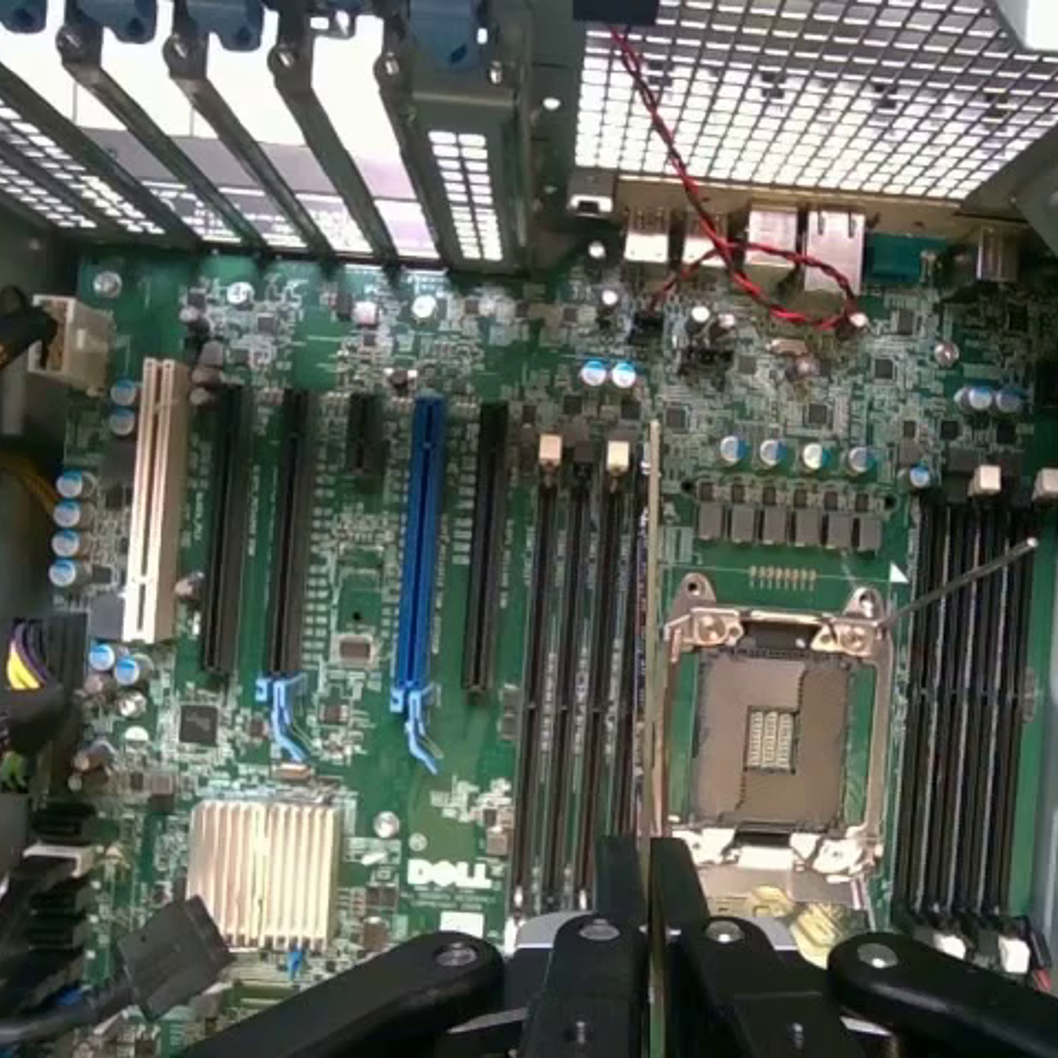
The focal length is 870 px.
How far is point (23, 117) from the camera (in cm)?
19.1
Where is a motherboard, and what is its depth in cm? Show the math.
Position in the image: (466, 578)
Endpoints: (91, 655), (1047, 629)
Size in the image = √((1047 - 91)² + (655 - 629)²) = 956 px
Physical size ≈ 30.6 cm
Distance = focal length × physical size / size in the image = 870 × 30.6 / 956 = 27.8 cm
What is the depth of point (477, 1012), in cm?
9.0
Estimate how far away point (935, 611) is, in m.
0.279
